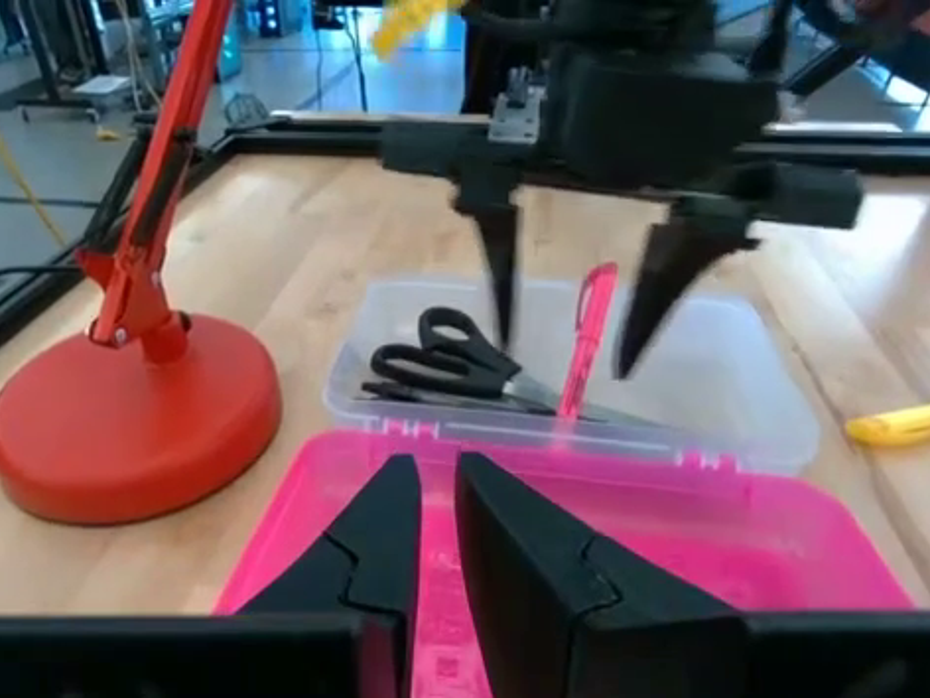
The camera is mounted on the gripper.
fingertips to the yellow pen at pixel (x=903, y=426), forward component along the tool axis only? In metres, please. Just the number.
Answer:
0.179
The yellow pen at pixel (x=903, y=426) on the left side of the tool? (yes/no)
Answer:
no
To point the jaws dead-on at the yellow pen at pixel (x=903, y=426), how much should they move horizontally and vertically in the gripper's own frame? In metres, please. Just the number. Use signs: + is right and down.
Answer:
[0.245, 0.077]
